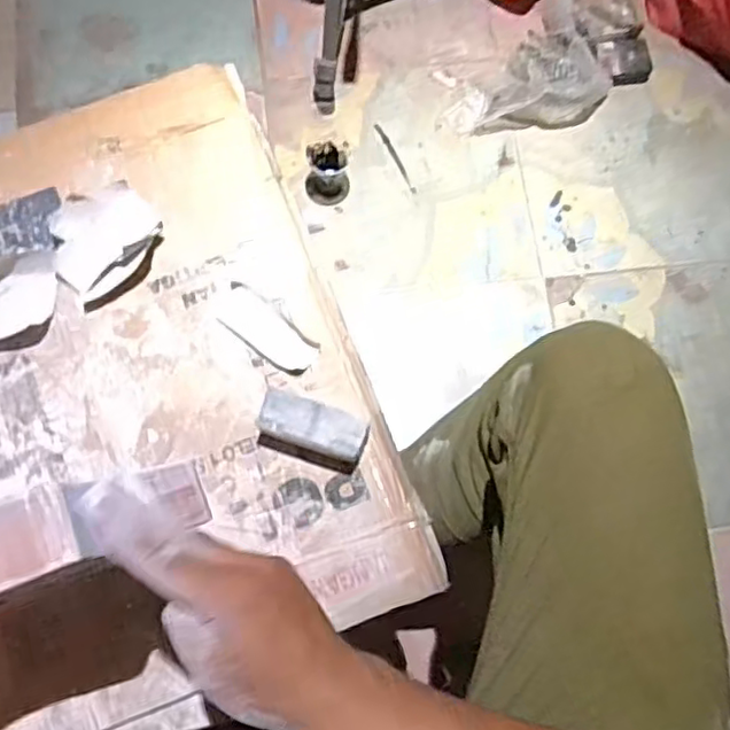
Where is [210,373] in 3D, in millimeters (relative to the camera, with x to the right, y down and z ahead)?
(-138, 8, 642)

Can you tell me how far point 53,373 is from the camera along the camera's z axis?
0.63 m

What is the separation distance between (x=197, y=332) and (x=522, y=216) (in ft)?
2.24

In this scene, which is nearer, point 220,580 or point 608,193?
point 220,580

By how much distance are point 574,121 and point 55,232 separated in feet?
2.84

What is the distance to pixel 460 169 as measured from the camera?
1.19 metres

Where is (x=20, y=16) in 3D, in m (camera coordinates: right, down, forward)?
(-0.577, -0.580, 1.210)

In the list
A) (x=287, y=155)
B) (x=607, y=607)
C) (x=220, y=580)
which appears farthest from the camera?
(x=287, y=155)

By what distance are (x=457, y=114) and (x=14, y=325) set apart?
81.9 centimetres

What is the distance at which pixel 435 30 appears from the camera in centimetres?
124.7

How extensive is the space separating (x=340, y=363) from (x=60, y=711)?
0.36 m

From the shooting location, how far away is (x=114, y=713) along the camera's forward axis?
56.9cm

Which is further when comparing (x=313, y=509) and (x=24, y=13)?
(x=24, y=13)

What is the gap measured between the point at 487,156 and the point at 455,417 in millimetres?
677

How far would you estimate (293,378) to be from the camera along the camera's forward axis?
25.42 inches

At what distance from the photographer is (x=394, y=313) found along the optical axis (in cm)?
114.1

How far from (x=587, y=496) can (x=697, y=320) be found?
28.97 inches

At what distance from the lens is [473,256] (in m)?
1.15

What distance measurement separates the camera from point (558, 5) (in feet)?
3.97

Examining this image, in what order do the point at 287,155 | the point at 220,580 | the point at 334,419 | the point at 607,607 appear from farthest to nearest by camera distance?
the point at 287,155 > the point at 334,419 > the point at 607,607 > the point at 220,580

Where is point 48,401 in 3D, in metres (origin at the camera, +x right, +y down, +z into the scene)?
(-0.280, 0.032, 0.629)

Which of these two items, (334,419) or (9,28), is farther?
(9,28)

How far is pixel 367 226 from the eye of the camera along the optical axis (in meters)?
1.16
